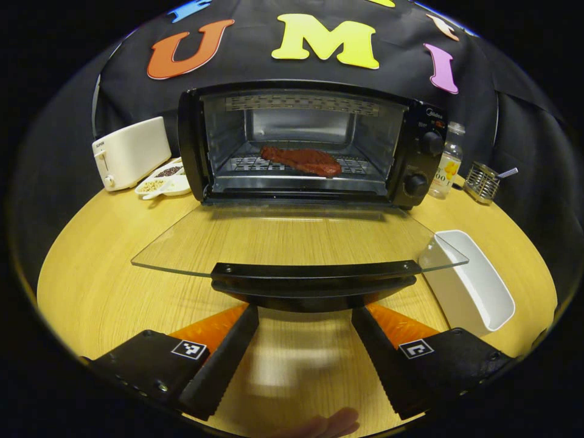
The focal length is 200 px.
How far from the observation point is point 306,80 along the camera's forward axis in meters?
0.164

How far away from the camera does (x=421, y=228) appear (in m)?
0.259

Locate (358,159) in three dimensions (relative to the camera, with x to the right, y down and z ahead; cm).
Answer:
(12.2, -12.6, 33.1)

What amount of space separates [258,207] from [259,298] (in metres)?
0.209

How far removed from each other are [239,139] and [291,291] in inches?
15.54

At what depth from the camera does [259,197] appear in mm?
266

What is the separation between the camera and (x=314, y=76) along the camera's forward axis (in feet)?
1.376

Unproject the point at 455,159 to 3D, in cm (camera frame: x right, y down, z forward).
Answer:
(32.7, -14.2, 27.0)

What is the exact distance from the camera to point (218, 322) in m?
0.105

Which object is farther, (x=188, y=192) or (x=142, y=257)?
(x=188, y=192)

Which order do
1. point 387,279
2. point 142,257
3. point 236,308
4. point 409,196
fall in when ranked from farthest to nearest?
point 409,196 > point 142,257 > point 236,308 > point 387,279

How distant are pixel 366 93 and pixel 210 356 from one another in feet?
0.956

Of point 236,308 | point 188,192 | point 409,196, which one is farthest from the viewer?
point 188,192

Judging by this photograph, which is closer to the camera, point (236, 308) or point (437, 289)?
point (236, 308)

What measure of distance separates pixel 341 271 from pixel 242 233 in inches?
6.98

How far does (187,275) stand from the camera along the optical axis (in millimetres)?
191

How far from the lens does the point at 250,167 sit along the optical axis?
30.0 cm

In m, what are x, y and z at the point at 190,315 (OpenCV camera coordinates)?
(-0.103, 0.106, 0.150)

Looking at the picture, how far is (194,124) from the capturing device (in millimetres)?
195

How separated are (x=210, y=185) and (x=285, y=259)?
16.3cm

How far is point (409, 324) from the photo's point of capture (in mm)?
87

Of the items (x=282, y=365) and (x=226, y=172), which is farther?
(x=226, y=172)

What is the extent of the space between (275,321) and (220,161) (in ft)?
0.875
